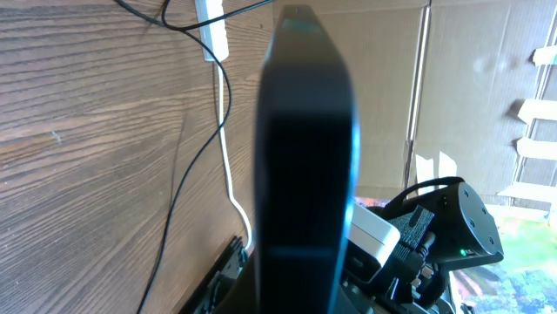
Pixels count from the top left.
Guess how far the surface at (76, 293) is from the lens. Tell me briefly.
About 31 cm.
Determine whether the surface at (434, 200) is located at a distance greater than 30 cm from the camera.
No
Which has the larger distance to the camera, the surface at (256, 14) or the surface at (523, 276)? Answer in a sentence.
The surface at (523, 276) is more distant.
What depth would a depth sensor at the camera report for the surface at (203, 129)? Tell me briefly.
Estimated at 53 cm.
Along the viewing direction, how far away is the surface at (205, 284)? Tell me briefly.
Close to 56 cm.
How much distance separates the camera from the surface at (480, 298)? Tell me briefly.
Depth: 100 cm.
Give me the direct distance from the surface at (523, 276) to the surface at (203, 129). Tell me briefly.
Roughly 113 cm in a straight line.
